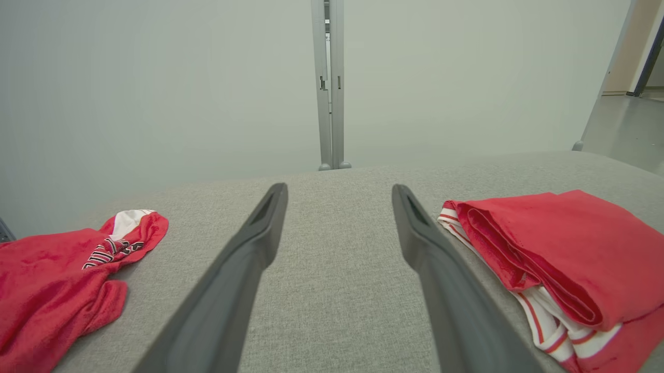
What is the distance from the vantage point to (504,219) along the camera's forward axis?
0.812 feet

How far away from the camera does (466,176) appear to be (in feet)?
1.405

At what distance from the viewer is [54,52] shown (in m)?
0.564

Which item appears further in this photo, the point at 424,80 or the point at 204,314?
the point at 424,80

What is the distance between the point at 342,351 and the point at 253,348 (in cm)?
7.0

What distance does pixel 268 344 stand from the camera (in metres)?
0.199

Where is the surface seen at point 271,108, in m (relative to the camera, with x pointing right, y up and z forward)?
(-0.168, 0.196, 0.714)

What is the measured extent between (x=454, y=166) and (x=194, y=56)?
25.82 inches

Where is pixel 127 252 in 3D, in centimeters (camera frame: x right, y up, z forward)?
(-22.9, -8.4, 27.7)

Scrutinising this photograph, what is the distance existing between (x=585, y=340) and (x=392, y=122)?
0.683m

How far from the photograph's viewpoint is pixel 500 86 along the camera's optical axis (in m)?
0.788

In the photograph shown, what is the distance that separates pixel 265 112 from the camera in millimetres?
716

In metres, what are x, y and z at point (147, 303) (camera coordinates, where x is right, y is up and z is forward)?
(-0.175, -0.120, 0.234)

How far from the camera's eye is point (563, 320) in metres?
0.188

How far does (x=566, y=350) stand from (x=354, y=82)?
0.681 meters

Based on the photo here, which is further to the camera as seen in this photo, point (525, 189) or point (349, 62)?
point (349, 62)

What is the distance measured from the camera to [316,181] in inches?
17.26

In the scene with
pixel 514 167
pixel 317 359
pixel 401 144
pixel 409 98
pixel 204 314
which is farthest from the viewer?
pixel 401 144

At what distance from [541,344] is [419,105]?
0.695 metres

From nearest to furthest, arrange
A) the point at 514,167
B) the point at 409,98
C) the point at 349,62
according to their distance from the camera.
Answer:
the point at 514,167, the point at 349,62, the point at 409,98

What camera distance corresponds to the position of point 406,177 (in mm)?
438

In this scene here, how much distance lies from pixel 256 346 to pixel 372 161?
701mm
